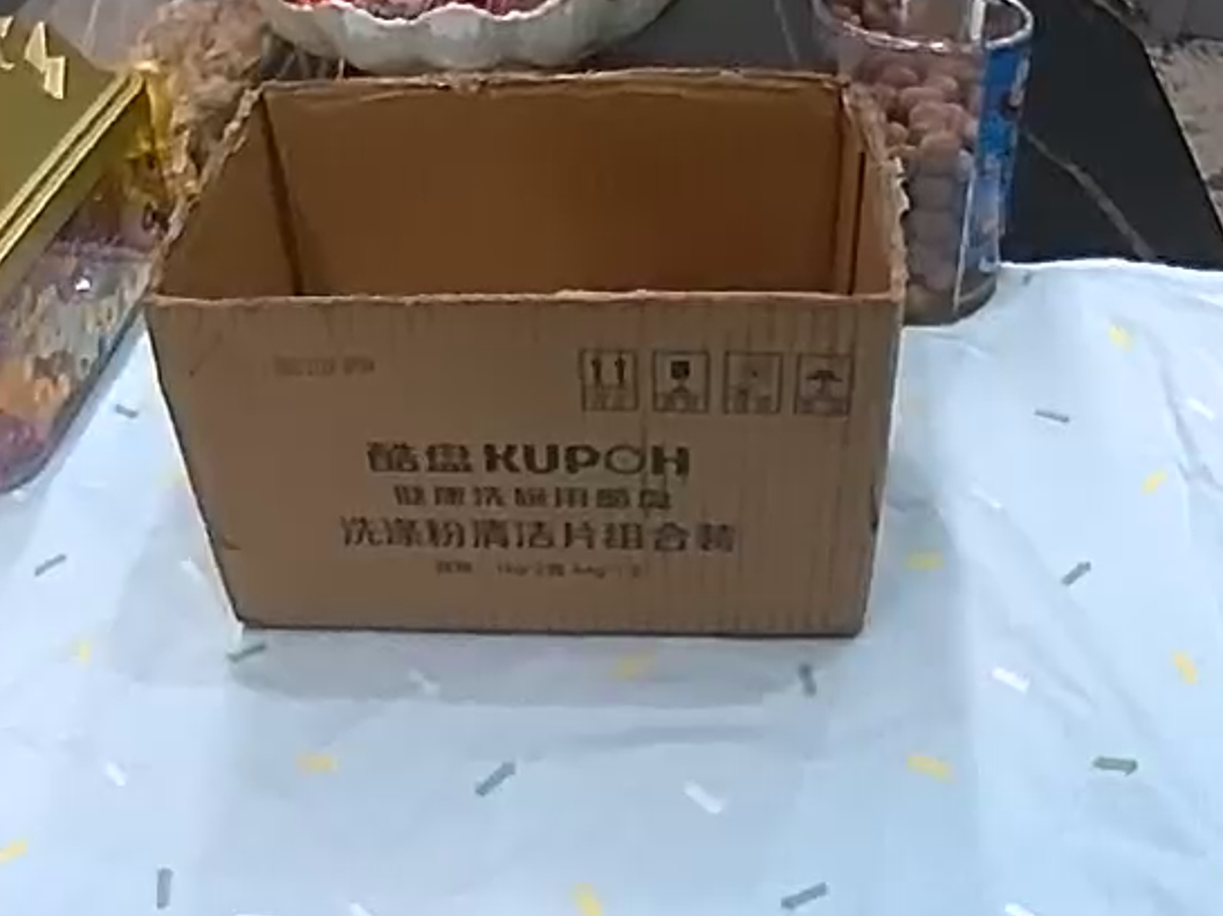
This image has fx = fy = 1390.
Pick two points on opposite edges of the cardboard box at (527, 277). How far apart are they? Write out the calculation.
Physical span ~ 20.5 cm
Edges: (522, 628), (530, 76)
Span in pixels = sqrt((530 - 522)**2 + (628 - 76)**2) = 552 px
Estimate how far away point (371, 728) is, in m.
0.47
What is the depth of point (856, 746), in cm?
46.5
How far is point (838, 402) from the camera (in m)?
0.42
